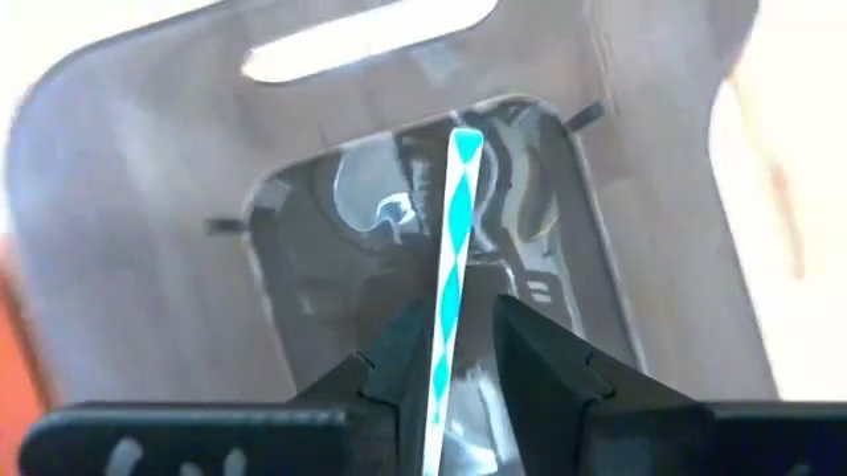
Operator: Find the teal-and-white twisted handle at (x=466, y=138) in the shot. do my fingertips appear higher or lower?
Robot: In the shot, the fingertips appear lower than the teal-and-white twisted handle at (x=466, y=138).
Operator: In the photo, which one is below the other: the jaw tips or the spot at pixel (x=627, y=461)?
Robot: The spot at pixel (x=627, y=461) appears below the jaw tips in the photo.
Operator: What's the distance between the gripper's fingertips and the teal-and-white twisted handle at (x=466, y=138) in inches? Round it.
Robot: Something like 3 inches.
